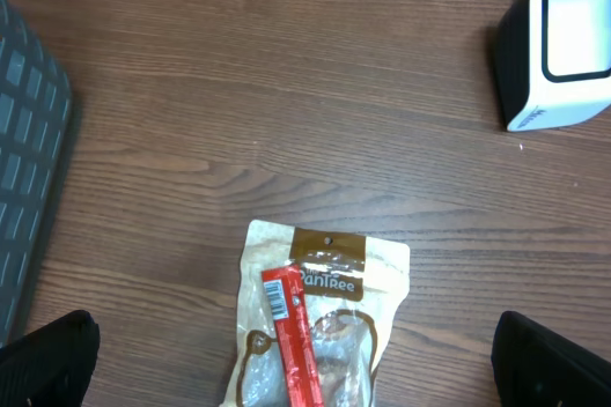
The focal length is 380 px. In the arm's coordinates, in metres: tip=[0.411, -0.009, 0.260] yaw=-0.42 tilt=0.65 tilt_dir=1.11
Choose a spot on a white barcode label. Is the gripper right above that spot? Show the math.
White barcode label: pixel (272, 286)
Where the gripper would land: (280, 292)
Gap right in the image ≈ -0.008 m
Gap up in the image ≈ 0.005 m
Image right, in the arm's axes = (cos(yaw), sin(yaw)) = (cos(-0.42), sin(-0.42)) = (0.913, -0.408)
Image up, in the arm's axes = (-sin(yaw), cos(yaw)) = (0.408, 0.913)
Move = gap right * image right + gap up * image up = -0.008 * (0.913, -0.408) + 0.005 * (0.408, 0.913) = (-0.005, 0.008) m
Target = tip + move = (0.411, -0.009) + (-0.005, 0.008) = (0.406, -0.001) m
Distance to move = sqrt((-0.005)^2 + 0.008^2) = 0.009 m
Lined up (within 0.02 m)? 0.009 < 0.02, so yes
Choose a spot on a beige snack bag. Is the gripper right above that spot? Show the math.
Beige snack bag: pixel (354, 266)
Where the gripper would land: (280, 292)
Gap right in the image ≈ 0.067 m
Gap up in the image ≈ 0.023 m
Image right, in the arm's axes = (cos(yaw), sin(yaw)) = (cos(-0.42), sin(-0.42)) = (0.913, -0.408)
Image up, in the arm's axes = (-sin(yaw), cos(yaw)) = (0.408, 0.913)
Move = gap right * image right + gap up * image up = 0.067 * (0.913, -0.408) + 0.023 * (0.408, 0.913) = (0.071, -0.006) m
Target = tip + move = (0.411, -0.009) + (0.071, -0.006) = (0.482, -0.015) m
Distance to move = sqrt(0.071^2 + (-0.006)^2) = 0.071 m
Lined up (within 0.02 m)? 0.071 >= 0.02, so no
